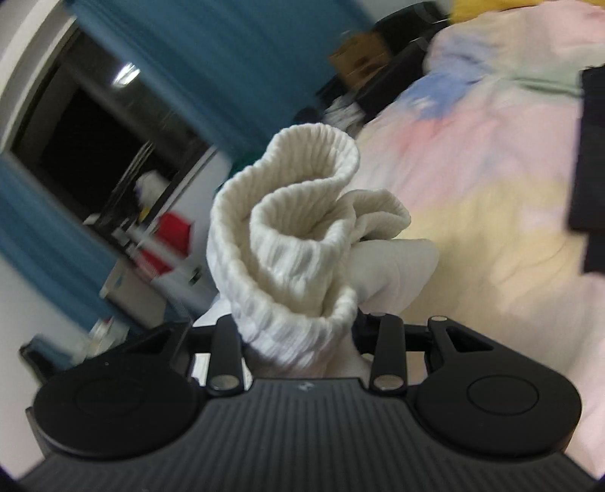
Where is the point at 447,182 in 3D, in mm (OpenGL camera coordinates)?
(216, 85, -394)

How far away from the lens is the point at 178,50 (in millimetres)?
1249

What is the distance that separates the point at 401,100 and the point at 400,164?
25.6 cm

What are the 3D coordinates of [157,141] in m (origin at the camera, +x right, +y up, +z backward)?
(-1.015, 0.644, -1.631)

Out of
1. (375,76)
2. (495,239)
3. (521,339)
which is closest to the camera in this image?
(521,339)

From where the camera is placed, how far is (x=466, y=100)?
452mm

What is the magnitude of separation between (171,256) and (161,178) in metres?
1.182

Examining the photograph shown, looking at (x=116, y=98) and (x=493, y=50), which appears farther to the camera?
(x=116, y=98)

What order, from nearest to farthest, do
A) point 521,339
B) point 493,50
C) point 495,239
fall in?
1. point 521,339
2. point 495,239
3. point 493,50

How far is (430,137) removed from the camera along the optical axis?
477 mm

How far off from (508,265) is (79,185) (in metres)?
2.463

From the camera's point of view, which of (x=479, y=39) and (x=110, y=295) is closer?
(x=479, y=39)

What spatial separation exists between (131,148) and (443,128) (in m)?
1.974

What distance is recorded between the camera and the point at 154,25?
3.697 feet

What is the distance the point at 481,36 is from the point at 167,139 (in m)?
1.823

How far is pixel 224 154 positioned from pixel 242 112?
0.284m

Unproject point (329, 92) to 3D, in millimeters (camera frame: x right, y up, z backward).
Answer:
(123, 822, -1457)

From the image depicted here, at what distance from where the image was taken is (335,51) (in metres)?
1.332

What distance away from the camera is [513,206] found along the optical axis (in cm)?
28.4

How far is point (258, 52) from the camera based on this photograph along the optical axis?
1.390 meters

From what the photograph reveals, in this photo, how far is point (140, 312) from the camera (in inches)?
45.27

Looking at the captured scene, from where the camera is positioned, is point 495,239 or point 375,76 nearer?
point 495,239

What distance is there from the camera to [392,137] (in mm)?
564
